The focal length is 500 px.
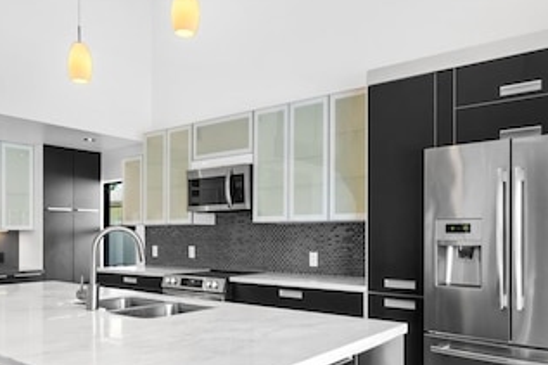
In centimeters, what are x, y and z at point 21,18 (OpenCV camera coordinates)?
(-234, -150, 475)

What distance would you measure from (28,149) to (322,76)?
365cm

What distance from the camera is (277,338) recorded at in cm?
160

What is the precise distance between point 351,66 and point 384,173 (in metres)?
1.29

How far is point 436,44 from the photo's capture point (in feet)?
12.7

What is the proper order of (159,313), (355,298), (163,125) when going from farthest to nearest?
(163,125)
(355,298)
(159,313)

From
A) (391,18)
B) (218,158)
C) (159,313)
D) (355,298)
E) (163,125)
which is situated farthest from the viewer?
(163,125)

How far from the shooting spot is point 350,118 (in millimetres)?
3920

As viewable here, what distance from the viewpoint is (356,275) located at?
162 inches

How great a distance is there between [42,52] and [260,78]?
2.09m

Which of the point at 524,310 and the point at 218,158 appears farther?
the point at 218,158

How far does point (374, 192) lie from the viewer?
3377 millimetres

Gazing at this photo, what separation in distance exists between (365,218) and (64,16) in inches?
144

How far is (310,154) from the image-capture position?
414 cm

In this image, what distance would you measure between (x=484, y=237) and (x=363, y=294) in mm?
964

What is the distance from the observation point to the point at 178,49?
564 centimetres

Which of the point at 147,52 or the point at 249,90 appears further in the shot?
the point at 147,52

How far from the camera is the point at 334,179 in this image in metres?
3.94

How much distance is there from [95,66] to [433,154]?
3807 mm

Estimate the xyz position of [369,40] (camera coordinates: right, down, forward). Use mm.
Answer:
(755, -1117, 4187)

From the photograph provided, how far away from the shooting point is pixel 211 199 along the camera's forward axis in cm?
472

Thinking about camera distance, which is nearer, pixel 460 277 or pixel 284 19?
pixel 460 277

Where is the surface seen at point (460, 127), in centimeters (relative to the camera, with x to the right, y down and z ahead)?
(108, -31, 300)
